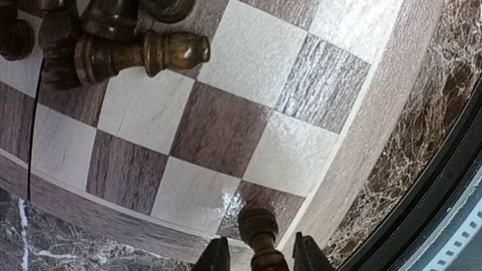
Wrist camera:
**Looking through the gripper camera, what's the vertical distance between the gripper's aim line and the board @ x=247, y=50 in metres?**
0.064 up

**distance from camera to the board @ x=247, y=50 in metres? Just the number.**
0.095

**Give the lateral move that would center the gripper on the board @ x=247, y=50. Measure in metres.**
0.005 left

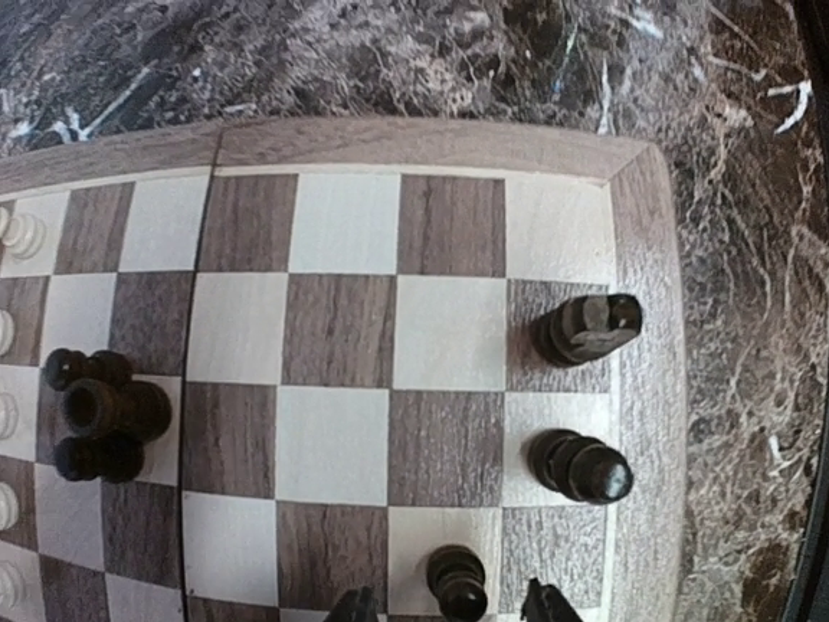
**distance from camera to the small dark brown pawn @ x=456, y=583 in metres? Just the number.**
0.098

**Give the lateral move that would center the gripper on the small dark brown pawn @ x=456, y=583. Measure in metres.**
0.001 right

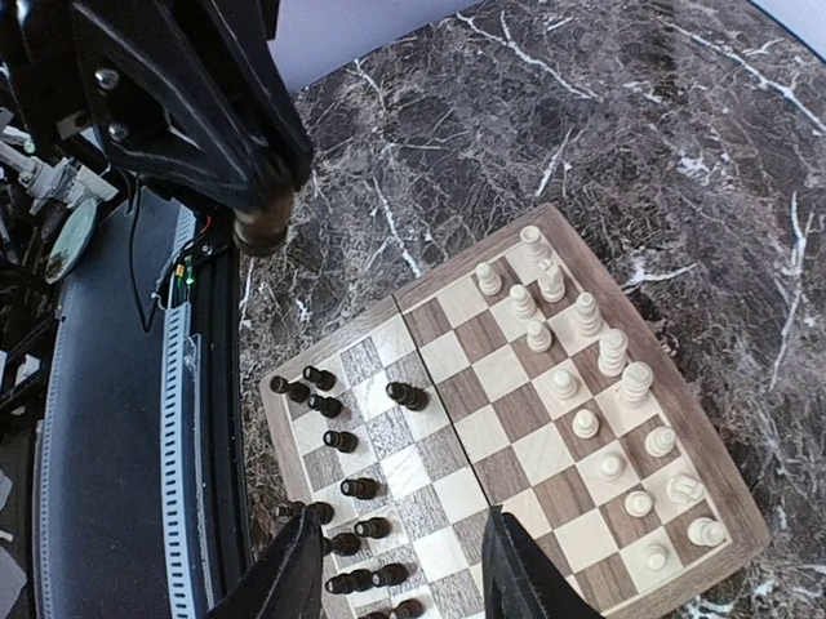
**distance from camera to the board @ x=497, y=432 in metres? Just the number.**
0.271

**Give the lateral move that would center the gripper on the board @ x=497, y=432. Measure in metres.**
0.061 right

